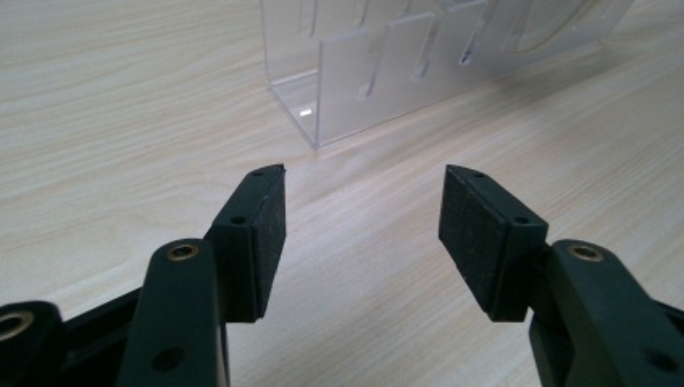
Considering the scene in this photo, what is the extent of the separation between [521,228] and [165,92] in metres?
0.22

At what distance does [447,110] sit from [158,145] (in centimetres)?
18.2

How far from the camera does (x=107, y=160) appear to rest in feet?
0.61

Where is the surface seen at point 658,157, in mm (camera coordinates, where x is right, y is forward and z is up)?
(211, 230, 24)

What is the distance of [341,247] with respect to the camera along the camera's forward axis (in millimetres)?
168

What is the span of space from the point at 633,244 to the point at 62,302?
10.78 inches

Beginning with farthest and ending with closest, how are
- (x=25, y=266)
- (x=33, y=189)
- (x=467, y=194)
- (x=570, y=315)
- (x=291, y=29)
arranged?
(x=291, y=29) → (x=33, y=189) → (x=25, y=266) → (x=467, y=194) → (x=570, y=315)

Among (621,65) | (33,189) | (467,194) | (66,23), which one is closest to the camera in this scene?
(467,194)

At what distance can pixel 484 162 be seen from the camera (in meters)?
0.21

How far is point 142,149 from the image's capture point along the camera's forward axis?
0.628 ft

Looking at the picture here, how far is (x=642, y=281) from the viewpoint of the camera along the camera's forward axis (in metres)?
0.17

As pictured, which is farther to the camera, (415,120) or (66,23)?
(66,23)

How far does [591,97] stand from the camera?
264 mm

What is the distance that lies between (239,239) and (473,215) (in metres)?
0.06

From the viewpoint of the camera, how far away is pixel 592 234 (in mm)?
187

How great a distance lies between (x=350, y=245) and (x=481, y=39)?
14.9cm

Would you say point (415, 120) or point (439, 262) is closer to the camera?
point (439, 262)

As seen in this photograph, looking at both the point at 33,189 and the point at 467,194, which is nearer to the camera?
the point at 467,194

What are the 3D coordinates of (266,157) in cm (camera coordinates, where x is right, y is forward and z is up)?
(-4.1, 19.7, 2.0)

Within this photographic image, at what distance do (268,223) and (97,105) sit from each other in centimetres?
18.5

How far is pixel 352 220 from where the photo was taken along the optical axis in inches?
6.99

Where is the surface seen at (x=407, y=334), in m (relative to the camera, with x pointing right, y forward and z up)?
(0.028, 0.146, -0.060)

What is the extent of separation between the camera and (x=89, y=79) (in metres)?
0.22
